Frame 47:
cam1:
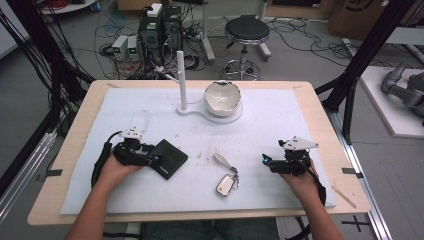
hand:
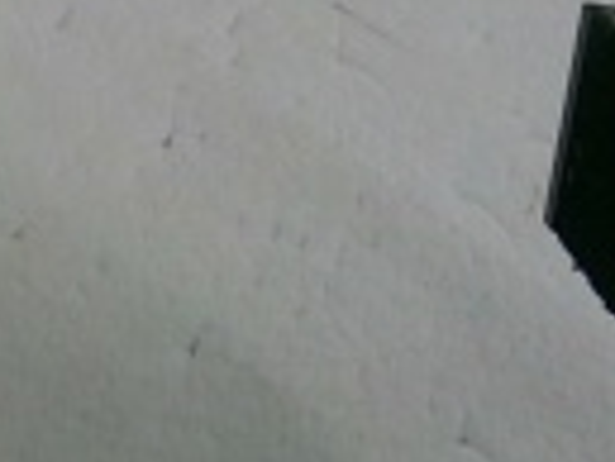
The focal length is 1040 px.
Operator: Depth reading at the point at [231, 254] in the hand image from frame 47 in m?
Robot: approximately 0.148 m
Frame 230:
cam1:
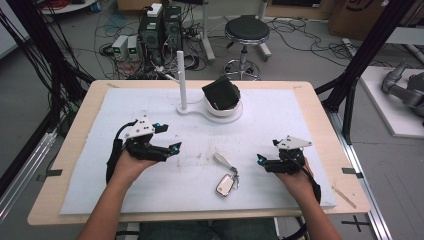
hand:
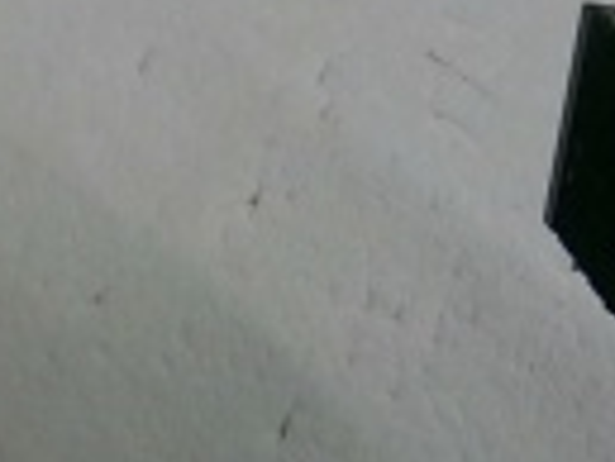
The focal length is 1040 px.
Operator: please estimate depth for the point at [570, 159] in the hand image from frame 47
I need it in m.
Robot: approximately 0.114 m
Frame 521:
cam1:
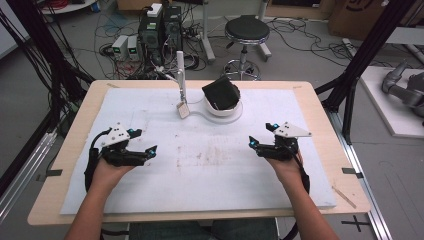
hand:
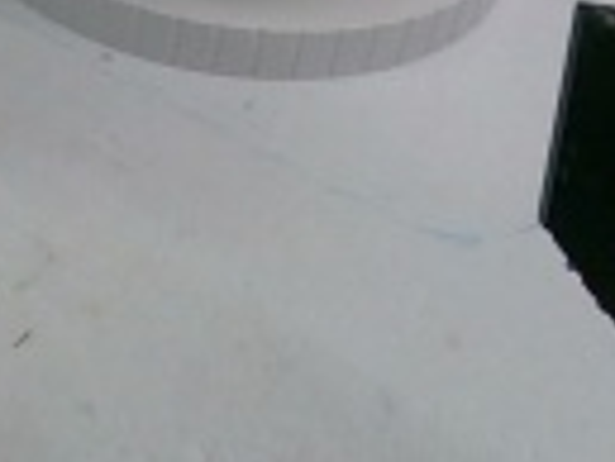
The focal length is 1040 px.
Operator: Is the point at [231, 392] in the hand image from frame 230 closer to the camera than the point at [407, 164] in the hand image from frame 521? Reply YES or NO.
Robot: YES
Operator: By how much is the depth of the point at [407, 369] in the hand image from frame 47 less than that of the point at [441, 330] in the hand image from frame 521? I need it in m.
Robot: 0.072 m
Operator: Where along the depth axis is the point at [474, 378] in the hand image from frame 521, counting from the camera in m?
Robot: approximately 0.213 m
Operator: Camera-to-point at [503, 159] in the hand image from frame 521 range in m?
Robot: approximately 0.260 m
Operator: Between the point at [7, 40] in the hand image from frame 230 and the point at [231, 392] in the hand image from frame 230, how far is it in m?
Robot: approximately 0.063 m
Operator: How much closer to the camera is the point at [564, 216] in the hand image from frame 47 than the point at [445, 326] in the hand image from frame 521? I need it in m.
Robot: 0.104 m
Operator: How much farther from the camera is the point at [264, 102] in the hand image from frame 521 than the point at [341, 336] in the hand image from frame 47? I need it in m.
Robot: 0.108 m
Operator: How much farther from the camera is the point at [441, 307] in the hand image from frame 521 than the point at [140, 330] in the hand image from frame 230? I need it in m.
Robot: 0.089 m
